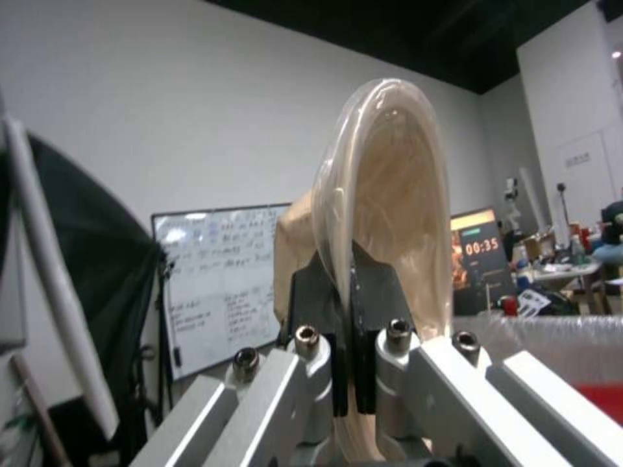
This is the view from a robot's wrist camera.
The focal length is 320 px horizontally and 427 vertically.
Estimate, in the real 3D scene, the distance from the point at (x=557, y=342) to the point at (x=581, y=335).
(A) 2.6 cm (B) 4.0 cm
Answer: (A)
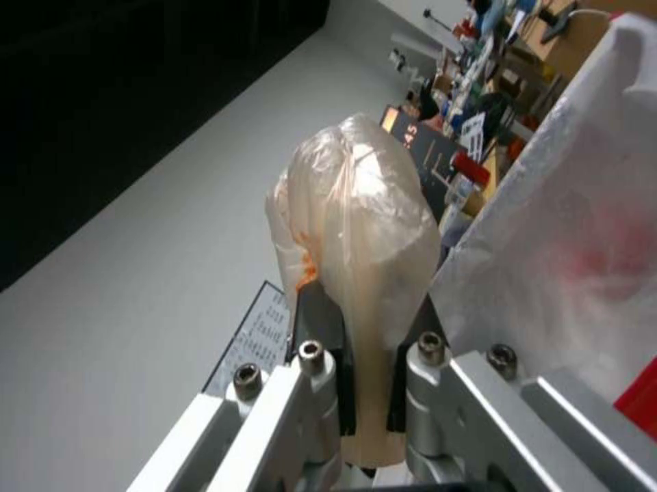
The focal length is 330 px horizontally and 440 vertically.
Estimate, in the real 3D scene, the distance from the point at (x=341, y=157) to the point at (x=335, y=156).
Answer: 0.2 cm.
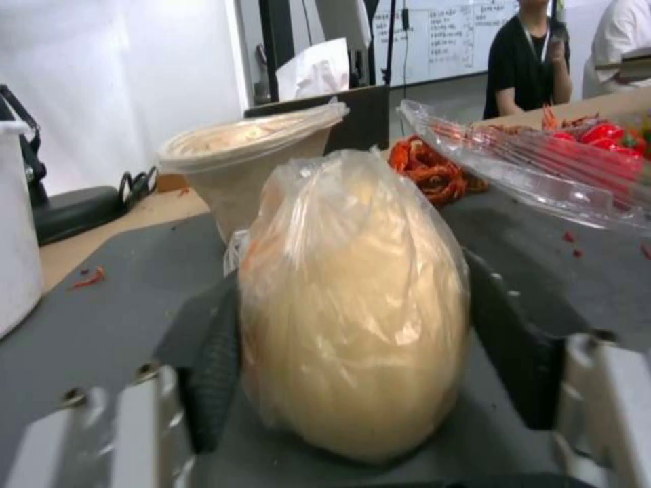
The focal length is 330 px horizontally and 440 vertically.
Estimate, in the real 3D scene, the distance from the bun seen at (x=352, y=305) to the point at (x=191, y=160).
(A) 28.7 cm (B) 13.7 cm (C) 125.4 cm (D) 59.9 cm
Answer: (B)
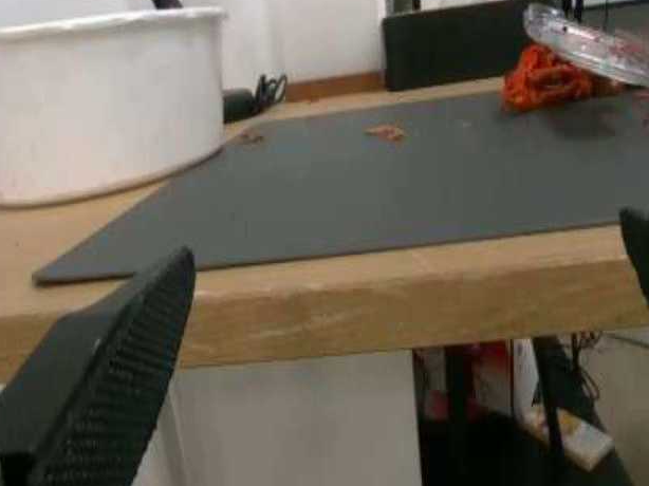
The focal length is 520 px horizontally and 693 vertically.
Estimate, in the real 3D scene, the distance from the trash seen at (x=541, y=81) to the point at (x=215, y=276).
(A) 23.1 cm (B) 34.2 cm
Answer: (B)
